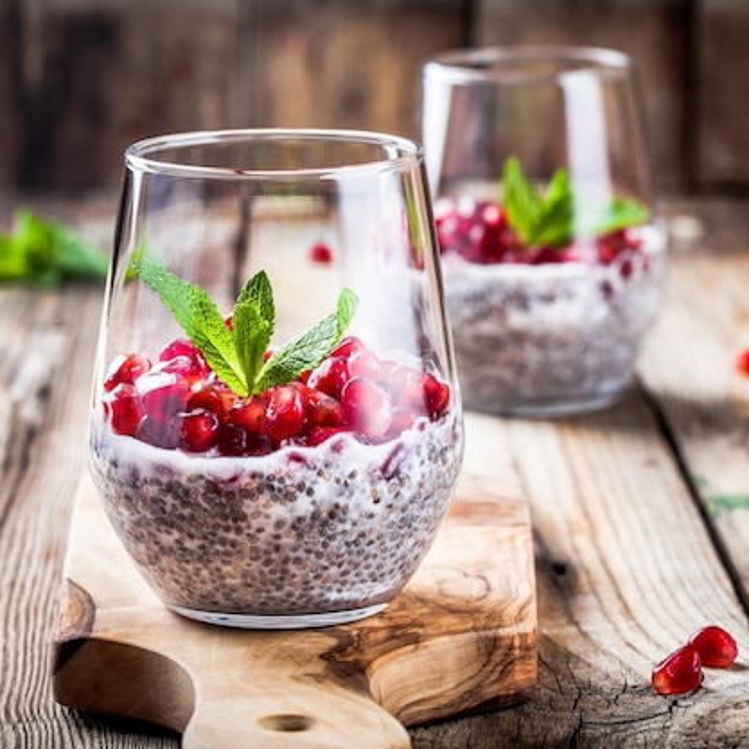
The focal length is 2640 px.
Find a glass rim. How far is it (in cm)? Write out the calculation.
Pixel: (272, 135)
Edge pixels: (124, 153), (422, 153)
Size in the image = 422 - 124 = 298 px
Actual size ≈ 6.6 cm
Distance from the camera = focal length * actual size / size in the image = 2640 * 6.6 / 298 = 58.5 cm
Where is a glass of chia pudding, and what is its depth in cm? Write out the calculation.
Pixel: (275, 374)
Edge pixels: (272, 130), (279, 625)
Size in the image = sqrt((279 - 272)^2 + (625 - 130)^2) = 495 px
Actual size ≈ 10.7 cm
Distance from the camera = focal length * actual size / size in the image = 2640 * 10.7 / 495 = 57.1 cm
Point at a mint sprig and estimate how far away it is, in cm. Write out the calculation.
Pixel: (245, 329)
Edge pixels: (132, 268), (324, 356)
Size in the image = sqrt((324 - 132)^2 + (356 - 268)^2) = 211 px
Actual size ≈ 4.5 cm
Distance from the camera = focal length * actual size / size in the image = 2640 * 4.5 / 211 = 56.3 cm
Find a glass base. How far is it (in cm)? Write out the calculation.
Pixel: (279, 620)
Edge pixels: (173, 611), (387, 606)
Size in the image = sqrt((387 - 173)^2 + (611 - 606)^2) = 214 px
Actual size ≈ 4.7 cm
Distance from the camera = focal length * actual size / size in the image = 2640 * 4.7 / 214 = 58.0 cm
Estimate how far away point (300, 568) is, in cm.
56.6
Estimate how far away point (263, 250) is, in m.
0.583
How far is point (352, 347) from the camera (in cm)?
57.2
